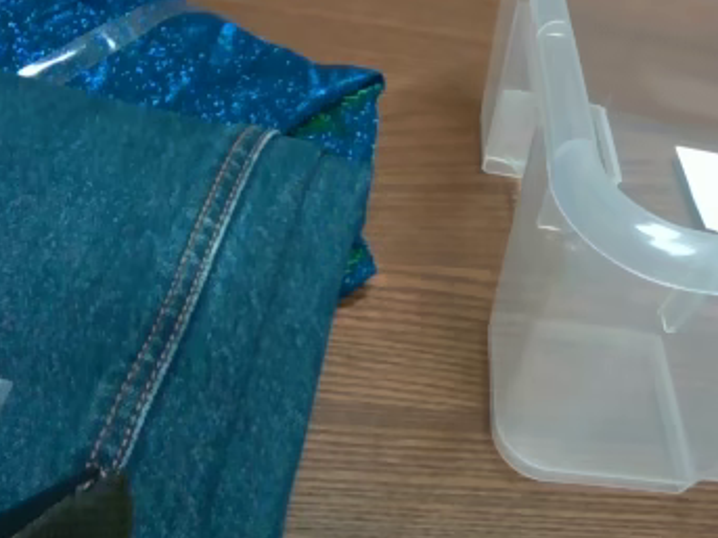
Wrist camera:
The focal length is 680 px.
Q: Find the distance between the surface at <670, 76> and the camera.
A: The camera is 14.4 inches from the surface at <670, 76>.
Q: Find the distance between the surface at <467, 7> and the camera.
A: The camera is 18.9 inches from the surface at <467, 7>.
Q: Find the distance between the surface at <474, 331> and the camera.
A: The camera is 11.0 inches from the surface at <474, 331>.
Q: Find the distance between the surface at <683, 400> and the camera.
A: The camera is 7.7 inches from the surface at <683, 400>.
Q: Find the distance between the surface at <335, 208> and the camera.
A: The camera is 11.1 inches from the surface at <335, 208>.
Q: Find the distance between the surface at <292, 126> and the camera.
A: The camera is 12.3 inches from the surface at <292, 126>.
